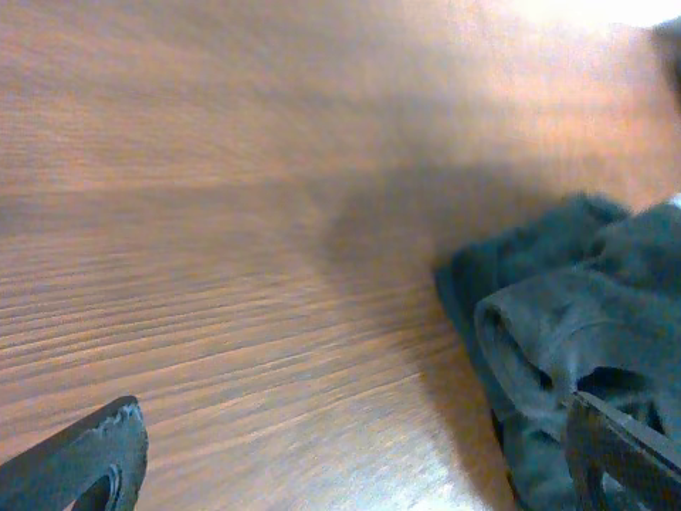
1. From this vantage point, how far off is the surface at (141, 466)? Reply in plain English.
Close to 9.6 centimetres.
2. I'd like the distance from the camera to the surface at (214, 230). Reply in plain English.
19.2 centimetres.
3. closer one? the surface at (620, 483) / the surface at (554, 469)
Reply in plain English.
It looks like the surface at (620, 483) is nearer.
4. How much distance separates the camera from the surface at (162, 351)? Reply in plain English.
That's 17.0 centimetres.
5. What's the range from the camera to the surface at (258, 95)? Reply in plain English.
Maybe 21.9 centimetres.
